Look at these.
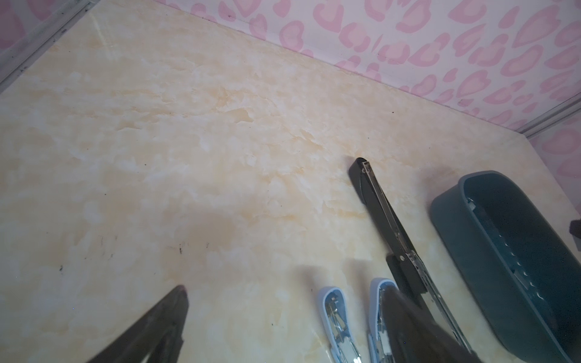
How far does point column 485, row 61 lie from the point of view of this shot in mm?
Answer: Close to 493 millimetres.
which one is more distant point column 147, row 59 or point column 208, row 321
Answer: The more distant is point column 147, row 59.
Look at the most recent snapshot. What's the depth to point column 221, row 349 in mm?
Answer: 186 millimetres from the camera.
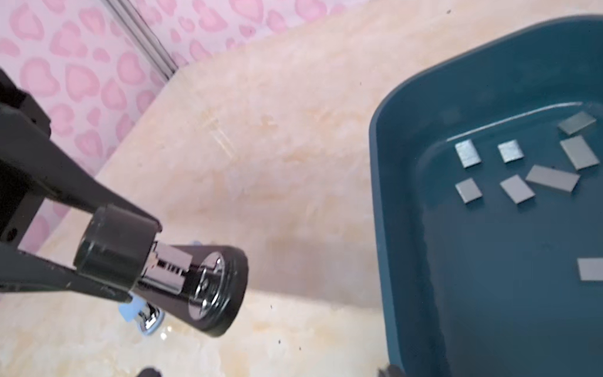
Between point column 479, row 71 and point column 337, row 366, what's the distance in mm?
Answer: That's roughly 221 millimetres.
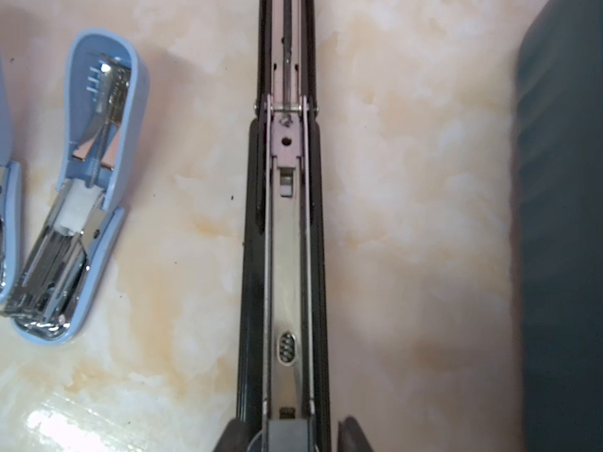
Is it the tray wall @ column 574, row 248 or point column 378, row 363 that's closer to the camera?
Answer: The tray wall @ column 574, row 248 is nearer the lens.
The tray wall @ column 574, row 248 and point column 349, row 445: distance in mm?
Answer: Best guess: 93 millimetres.
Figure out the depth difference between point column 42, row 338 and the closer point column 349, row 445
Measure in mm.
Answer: Point column 42, row 338 is 53 millimetres farther back.
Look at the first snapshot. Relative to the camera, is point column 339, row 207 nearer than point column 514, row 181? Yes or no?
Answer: Yes.
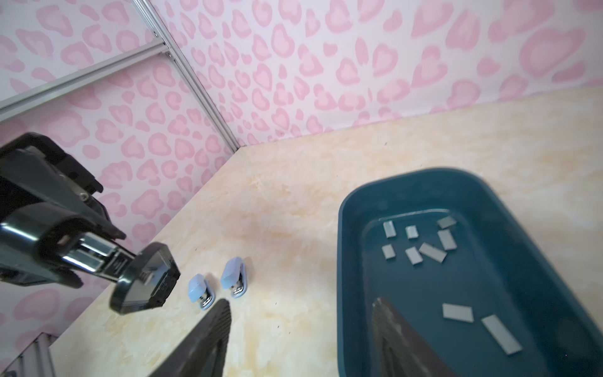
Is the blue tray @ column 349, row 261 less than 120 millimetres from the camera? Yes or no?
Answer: No.
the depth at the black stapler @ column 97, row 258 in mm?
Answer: It's roughly 122 millimetres from the lens.
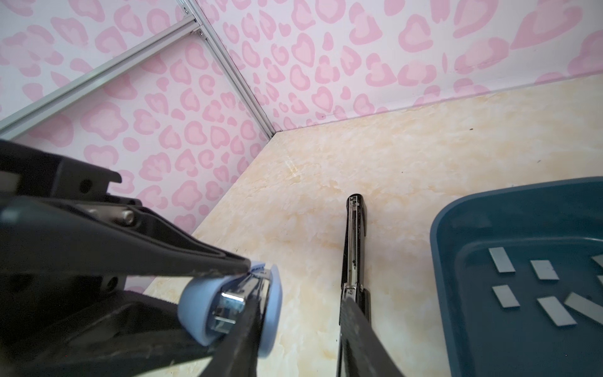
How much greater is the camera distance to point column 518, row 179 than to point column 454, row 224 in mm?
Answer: Around 42 millimetres, I think.
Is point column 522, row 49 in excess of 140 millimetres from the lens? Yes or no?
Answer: Yes.
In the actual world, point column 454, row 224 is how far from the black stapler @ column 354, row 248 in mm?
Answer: 116 millimetres or so.
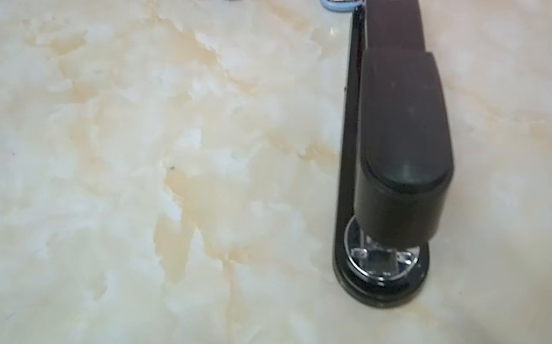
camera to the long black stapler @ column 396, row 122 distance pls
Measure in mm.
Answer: Somewhere near 128 millimetres.
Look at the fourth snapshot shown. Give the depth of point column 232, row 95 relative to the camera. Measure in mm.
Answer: Roughly 760 millimetres from the viewpoint.
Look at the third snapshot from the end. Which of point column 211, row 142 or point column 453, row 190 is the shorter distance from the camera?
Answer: Point column 453, row 190 is closer.
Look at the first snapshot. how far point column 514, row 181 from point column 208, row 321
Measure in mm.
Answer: Looks like 699 millimetres.
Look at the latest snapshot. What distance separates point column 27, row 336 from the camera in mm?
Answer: It's 171 millimetres away.
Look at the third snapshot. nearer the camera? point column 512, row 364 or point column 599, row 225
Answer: It's point column 599, row 225.
